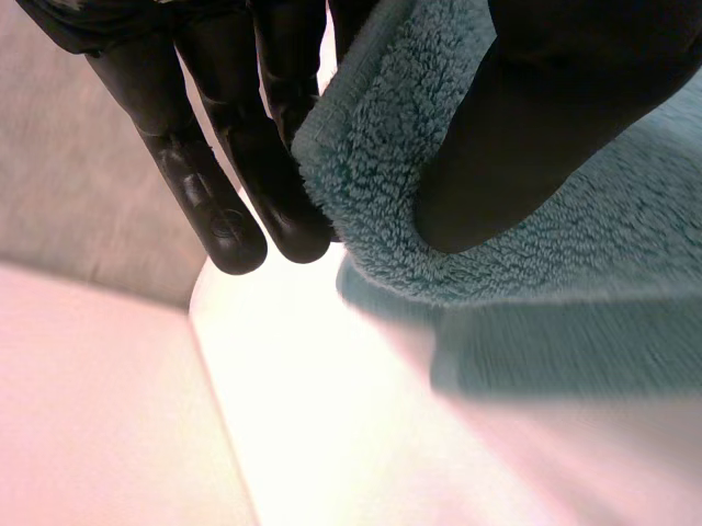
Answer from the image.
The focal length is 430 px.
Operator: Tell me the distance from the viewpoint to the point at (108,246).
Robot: Roughly 0.599 m.
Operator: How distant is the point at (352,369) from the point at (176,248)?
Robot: Roughly 0.413 m.
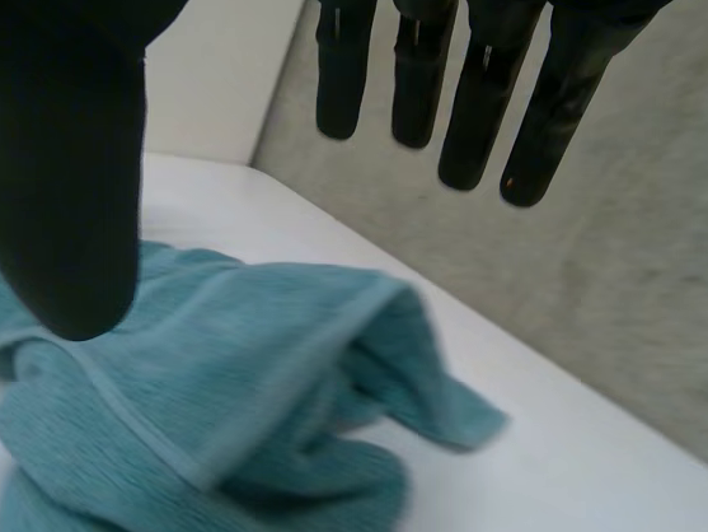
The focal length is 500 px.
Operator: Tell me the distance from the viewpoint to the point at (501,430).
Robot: Roughly 0.449 m.
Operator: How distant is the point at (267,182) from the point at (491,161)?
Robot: Roughly 0.389 m.
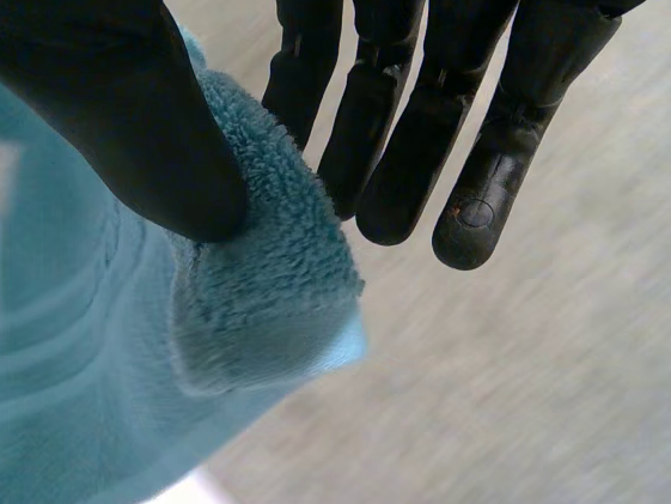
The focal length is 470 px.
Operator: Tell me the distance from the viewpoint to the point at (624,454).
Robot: Roughly 0.587 m.
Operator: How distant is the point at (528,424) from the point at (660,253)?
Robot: Roughly 0.269 m.
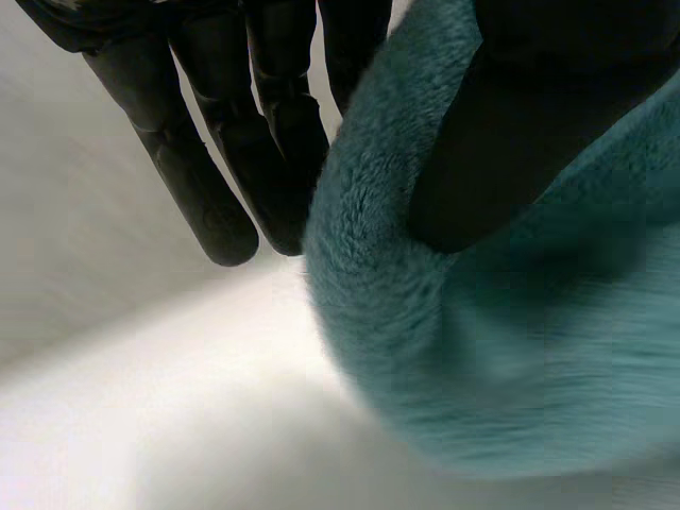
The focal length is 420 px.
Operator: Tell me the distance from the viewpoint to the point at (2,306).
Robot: Roughly 0.448 m.
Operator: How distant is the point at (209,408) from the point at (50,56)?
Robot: Roughly 0.426 m.
